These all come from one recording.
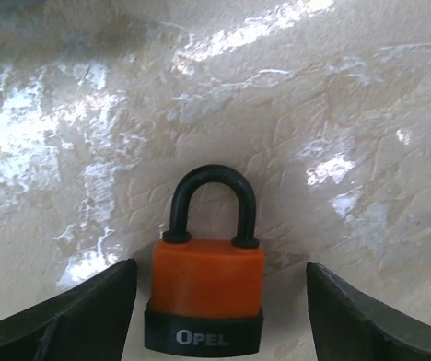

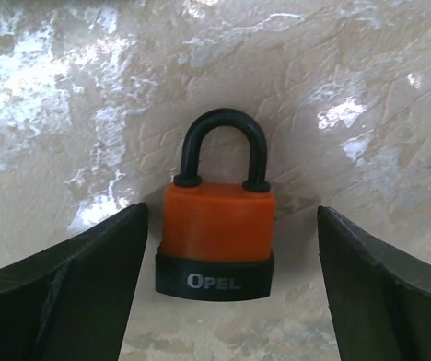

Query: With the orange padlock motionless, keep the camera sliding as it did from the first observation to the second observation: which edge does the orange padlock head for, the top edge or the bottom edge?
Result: the top edge
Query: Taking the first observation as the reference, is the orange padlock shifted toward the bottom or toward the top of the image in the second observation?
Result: toward the top
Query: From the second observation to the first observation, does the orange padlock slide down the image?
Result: yes
